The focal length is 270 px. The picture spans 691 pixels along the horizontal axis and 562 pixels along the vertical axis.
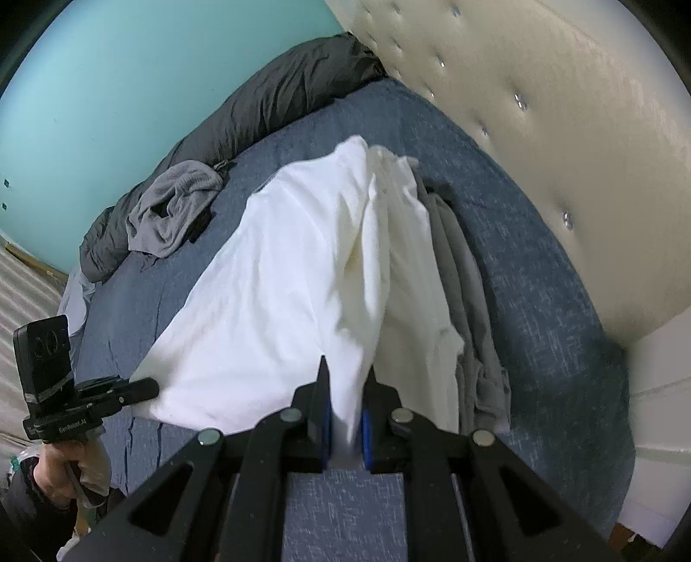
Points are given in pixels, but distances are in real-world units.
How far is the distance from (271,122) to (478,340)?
2.722ft

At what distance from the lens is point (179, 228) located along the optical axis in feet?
2.31

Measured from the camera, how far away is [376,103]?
52.4cm

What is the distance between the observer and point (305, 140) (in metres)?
0.63

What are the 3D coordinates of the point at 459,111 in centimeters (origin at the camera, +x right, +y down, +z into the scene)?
(18.4, -31.0, 33.0)

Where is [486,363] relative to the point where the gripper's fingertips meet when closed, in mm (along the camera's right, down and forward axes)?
(121, 19, 77)

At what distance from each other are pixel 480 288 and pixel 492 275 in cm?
3.8

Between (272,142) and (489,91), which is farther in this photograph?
(272,142)

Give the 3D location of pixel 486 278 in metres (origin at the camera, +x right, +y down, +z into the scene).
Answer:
(0.155, -0.025, 0.268)

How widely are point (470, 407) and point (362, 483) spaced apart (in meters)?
0.16

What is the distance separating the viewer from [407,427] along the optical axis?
7.5 centimetres

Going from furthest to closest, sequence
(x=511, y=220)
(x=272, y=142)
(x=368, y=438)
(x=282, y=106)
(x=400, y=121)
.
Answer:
1. (x=272, y=142)
2. (x=282, y=106)
3. (x=400, y=121)
4. (x=511, y=220)
5. (x=368, y=438)

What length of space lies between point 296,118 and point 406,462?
2.935 feet

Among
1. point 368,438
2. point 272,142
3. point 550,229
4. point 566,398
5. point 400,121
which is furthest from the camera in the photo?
point 272,142

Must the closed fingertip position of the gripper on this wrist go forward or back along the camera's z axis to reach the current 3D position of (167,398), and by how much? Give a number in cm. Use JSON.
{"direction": "forward", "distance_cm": 4.6}

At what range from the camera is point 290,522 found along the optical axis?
0.826 ft

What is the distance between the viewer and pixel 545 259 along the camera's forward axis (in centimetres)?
23.9

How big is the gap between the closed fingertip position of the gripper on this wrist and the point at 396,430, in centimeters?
5.5

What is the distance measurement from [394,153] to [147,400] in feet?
1.67

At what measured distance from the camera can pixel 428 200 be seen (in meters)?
0.29

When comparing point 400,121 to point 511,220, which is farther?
point 400,121

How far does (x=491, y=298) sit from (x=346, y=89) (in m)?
0.70

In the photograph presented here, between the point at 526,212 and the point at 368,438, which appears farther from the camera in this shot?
the point at 526,212

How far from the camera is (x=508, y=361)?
0.22 meters

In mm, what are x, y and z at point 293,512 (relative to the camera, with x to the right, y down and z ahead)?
(-70, 272, 259)

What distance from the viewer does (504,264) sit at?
0.26 meters

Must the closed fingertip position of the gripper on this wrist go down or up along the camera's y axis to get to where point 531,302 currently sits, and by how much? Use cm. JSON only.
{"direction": "up", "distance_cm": 3.4}
